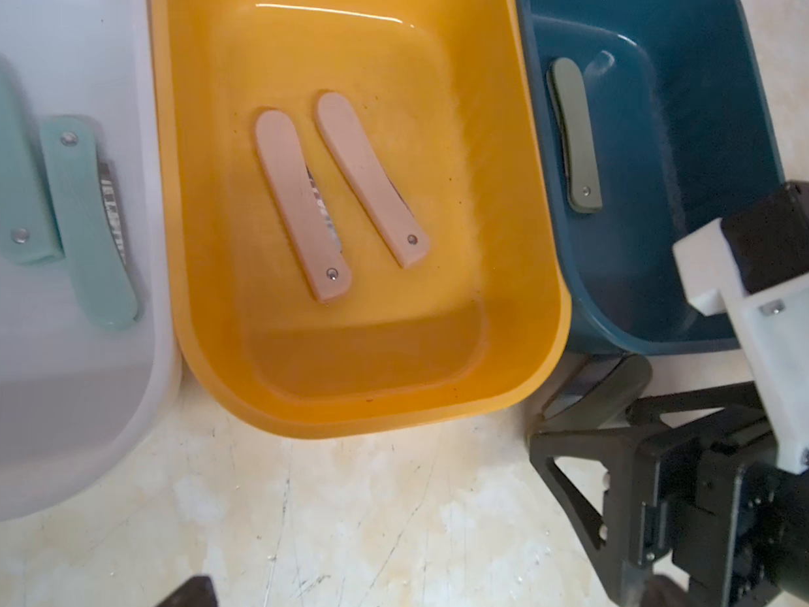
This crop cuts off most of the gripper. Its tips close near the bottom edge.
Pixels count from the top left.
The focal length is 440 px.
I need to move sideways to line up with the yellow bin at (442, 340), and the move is 0.012m to the right.
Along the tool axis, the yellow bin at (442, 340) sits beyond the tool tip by 0.160m.
